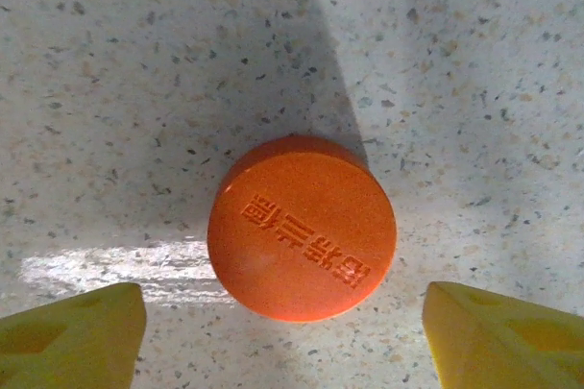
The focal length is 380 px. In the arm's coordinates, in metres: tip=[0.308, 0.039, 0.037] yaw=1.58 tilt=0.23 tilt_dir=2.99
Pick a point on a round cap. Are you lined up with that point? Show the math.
Round cap: pixel (303, 225)
Spot straight below the gripper: (282, 283)
Offset right in the image ≈ 0.005 m
Offset up in the image ≈ 0.017 m
Image right, in the arm's axes = (cos(yaw), sin(yaw)) = (cos(1.58), sin(1.58)) = (-0.009, 1.000)
Image up, in the arm's axes = (-sin(yaw), cos(yaw)) = (-1.000, -0.009)
Move = offset right × image right + offset up × image up = 0.005 × (-0.009, 1.000) + 0.017 × (-1.000, -0.009) = (-0.017, 0.005) m
New position = tip + move = (0.308, 0.039) + (-0.017, 0.005) = (0.291, 0.044) m
Length of the move = √((-0.017)² + 0.005²) = 0.018 m
Lined up (within 0.02 m)? 0.018 < 0.02, so yes
